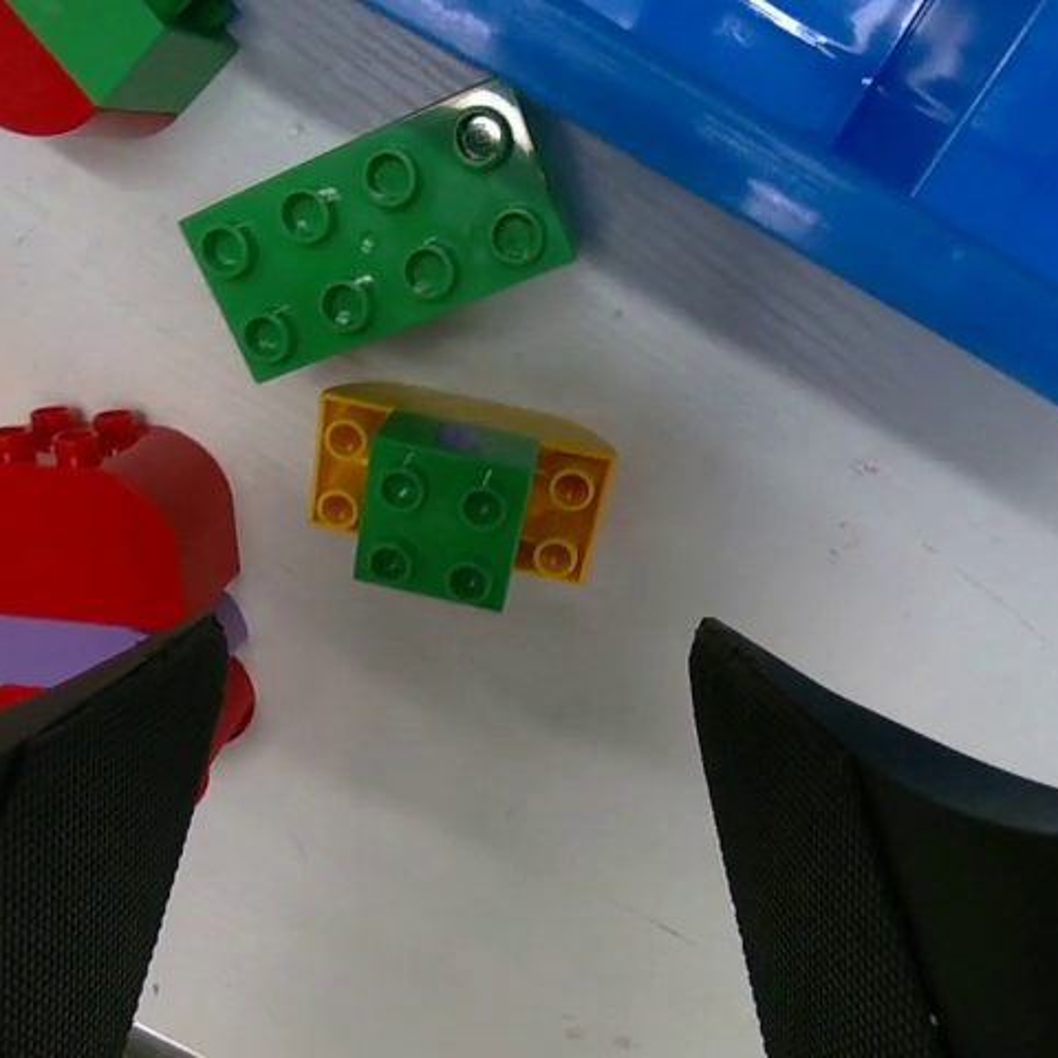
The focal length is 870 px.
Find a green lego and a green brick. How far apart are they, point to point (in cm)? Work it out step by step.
Green lego: pixel (419, 219), depth ~ 14.5 cm
Green brick: pixel (450, 483), depth ~ 16.5 cm
Gap in the image plane ~ 4.4 cm
Depth gap = 16.5 - 14.5 = 2.0 cm
Total distance = sqrt(gap in the image plane**2 + depth gap**2) = sqrt(4.4**2 + 2.0**2) = 4.8 cm
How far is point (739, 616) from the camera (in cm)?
21.1
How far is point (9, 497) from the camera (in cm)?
18.7
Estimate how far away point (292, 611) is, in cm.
22.7
